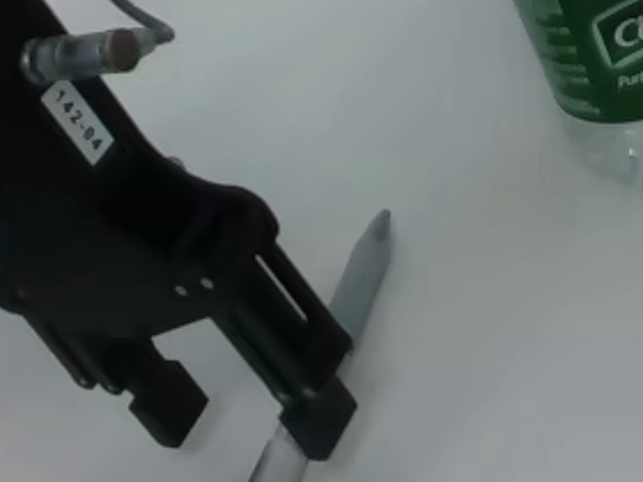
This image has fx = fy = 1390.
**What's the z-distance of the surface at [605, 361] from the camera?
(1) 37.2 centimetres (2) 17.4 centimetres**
1

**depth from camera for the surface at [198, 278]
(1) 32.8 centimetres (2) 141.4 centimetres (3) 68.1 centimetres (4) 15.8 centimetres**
1

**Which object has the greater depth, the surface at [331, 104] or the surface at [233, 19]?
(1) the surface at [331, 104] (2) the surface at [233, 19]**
2

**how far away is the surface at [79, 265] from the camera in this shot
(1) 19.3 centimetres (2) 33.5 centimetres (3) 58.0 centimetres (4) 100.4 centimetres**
2

